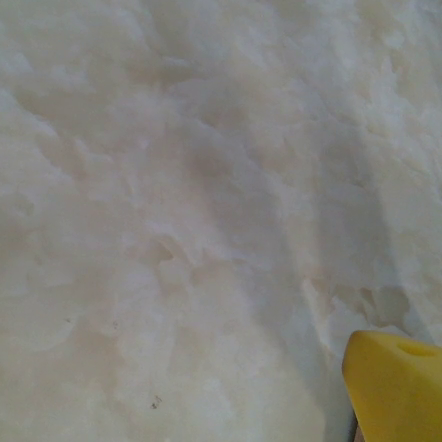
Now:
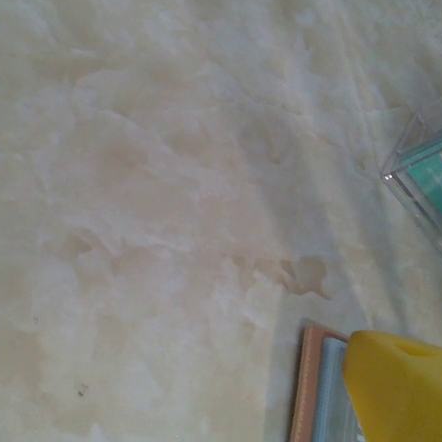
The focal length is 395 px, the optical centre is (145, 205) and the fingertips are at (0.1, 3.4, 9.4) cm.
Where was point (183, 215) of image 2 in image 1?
[264, 231]
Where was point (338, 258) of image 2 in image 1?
[421, 292]
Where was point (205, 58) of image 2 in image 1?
[291, 74]
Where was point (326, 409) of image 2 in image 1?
out of view
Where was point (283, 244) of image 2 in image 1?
[364, 271]
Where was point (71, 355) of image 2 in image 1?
[147, 364]
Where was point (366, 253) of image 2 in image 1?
out of view
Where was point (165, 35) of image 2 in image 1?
[253, 48]
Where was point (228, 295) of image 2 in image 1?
[306, 319]
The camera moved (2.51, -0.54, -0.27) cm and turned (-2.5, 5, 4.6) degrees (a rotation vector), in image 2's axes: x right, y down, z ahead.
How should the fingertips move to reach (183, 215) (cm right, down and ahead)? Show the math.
In image 1: (264, 231)
Lens distortion: small
Without the rotation = (264, 231) rotated by (2.5, -5, -4.6) degrees = (228, 205)
Shift in x = 228 - 183 = 45 px
Pixels from centre = 228 - 145 = 83 px
Depth = (focal length * move right - pixels from centre * move ahead) / shift = (395 * 2.51 - 83 * (-0.27)) / 45 = (991.45 - (-22.41)) / 45 = 1013.86 / 45 = 22.5 cm
Right of the camera = (x - centre x) * depth / focal length = (183 - 145) * 22.5 / 395 = 2.2 cm
Down from the camera = (y - centre y) * depth / focal length = (215 - 205) * 22.5 / 395 = 0.6 cm
From the fingertips = (right, down, depth) - fingertips = (2.2, 0.6, 22.5) - (0.1, 3.4, 9.4) = (2.1, -2.8, 13.1) cm
Is that point where the fingertips would close? no
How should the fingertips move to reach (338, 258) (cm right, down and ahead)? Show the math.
In image 1: (421, 292)
Lens distortion: small
Without the rotation = (421, 292) rotated by (2.5, -5, -4.6) degrees = (376, 250)
Shift in x = 376 - 338 = 38 px
Pixels from centre = 376 - 145 = 231 px
Depth = (focal length * move right - pixels from centre * move ahead) / shift = (395 * 2.51 - 231 * (-0.27)) / 38 = (991.45 - (-62.37)) / 38 = 1053.82 / 38 = 27.7 cm
Right of the camera ~ 13.6 cm
Down from the camera ~ 3.8 cm
From the fingertips = (right, down, depth) - fingertips = (13.6, 3.8, 27.7) - (0.1, 3.4, 9.4) = (13.5, 0.4, 18.3) cm
Is that point where the fingertips would close? no
